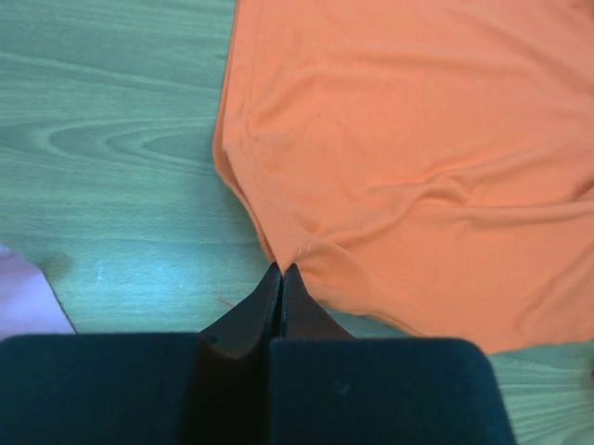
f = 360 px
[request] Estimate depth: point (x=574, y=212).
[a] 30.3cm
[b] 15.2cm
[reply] [a] 30.3cm
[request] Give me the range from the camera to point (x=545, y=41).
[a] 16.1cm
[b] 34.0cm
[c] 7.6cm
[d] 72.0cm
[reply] [b] 34.0cm
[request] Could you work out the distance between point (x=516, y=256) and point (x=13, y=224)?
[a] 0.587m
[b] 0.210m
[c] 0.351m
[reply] [c] 0.351m
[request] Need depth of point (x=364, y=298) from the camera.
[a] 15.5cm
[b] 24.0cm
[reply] [b] 24.0cm
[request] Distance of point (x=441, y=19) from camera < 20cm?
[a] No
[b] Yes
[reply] [a] No
